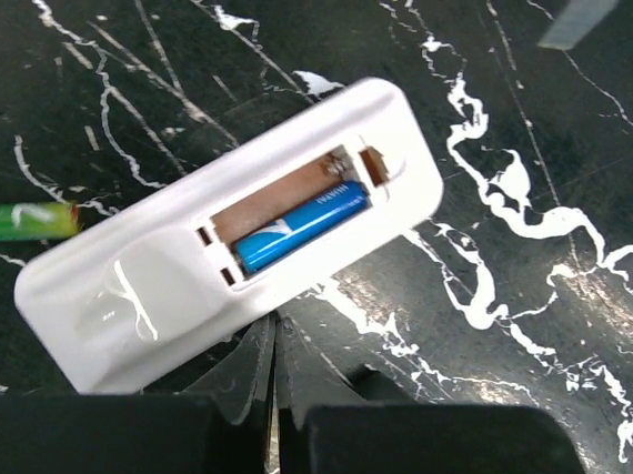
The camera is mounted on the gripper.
the blue battery @ (x=308, y=221) tip-to-tip length = 1.7 inches
range the green battery @ (x=22, y=221) to the blue battery @ (x=308, y=221) = 3.3 inches
